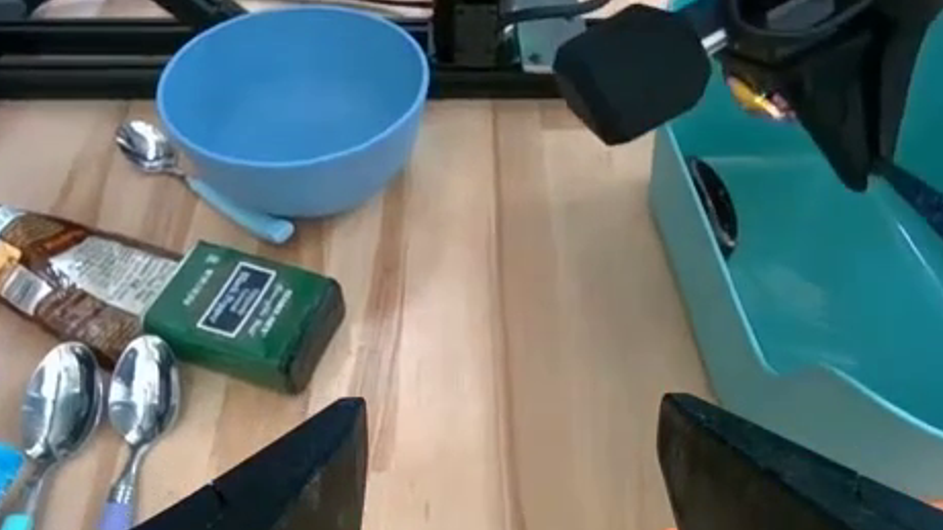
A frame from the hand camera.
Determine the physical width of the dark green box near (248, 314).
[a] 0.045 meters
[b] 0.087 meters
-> [b] 0.087 meters
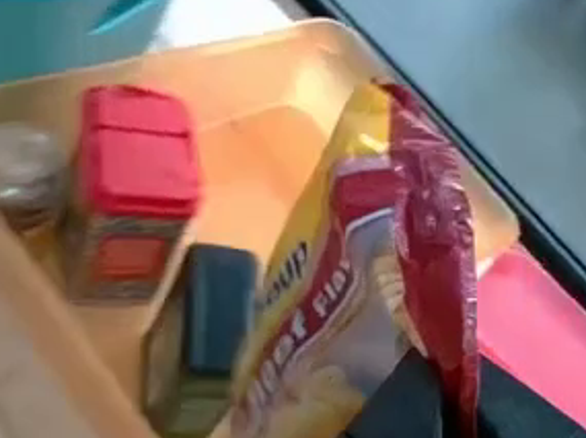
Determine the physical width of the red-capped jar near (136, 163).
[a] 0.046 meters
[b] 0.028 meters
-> [a] 0.046 meters
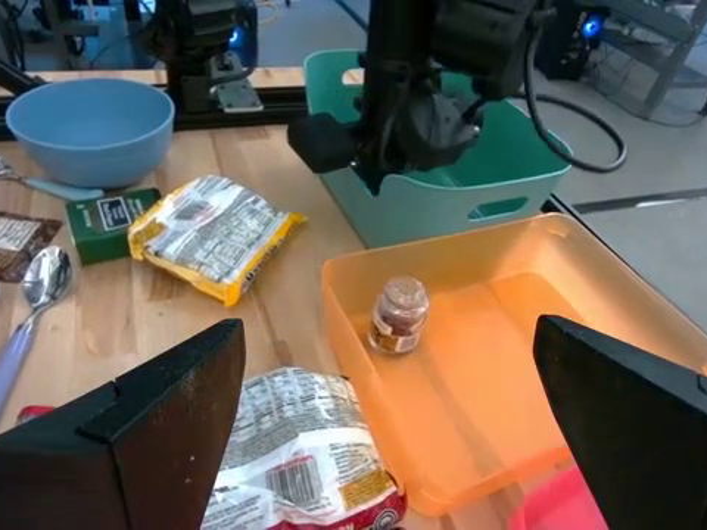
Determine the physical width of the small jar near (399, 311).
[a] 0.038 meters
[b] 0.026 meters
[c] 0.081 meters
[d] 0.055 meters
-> [a] 0.038 meters
